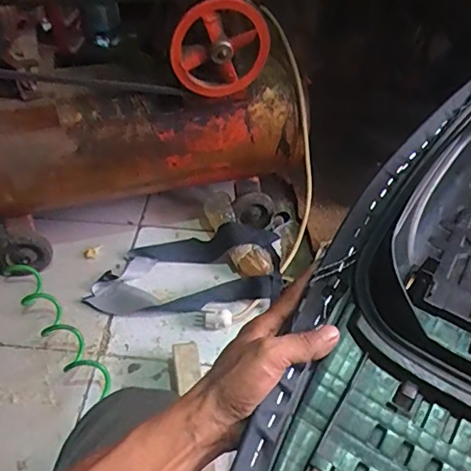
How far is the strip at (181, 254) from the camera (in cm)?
92.4
